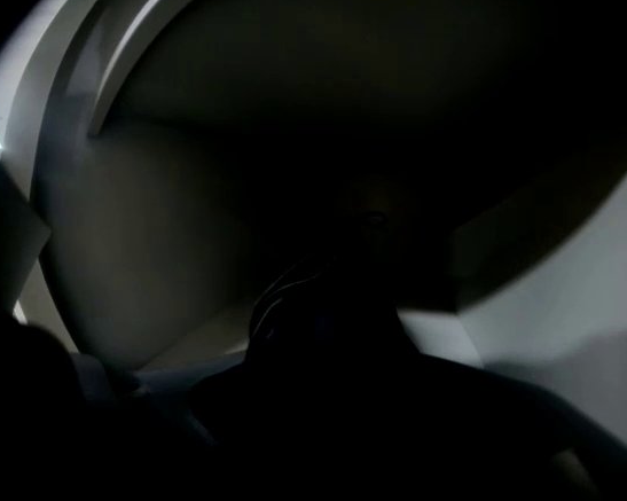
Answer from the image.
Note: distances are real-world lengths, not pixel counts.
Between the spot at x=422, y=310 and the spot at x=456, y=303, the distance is 4.7 cm.
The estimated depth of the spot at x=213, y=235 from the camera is 18.7 cm.
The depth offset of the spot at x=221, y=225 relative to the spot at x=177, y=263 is 4.6 cm.
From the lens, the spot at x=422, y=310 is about 18.0 cm away.
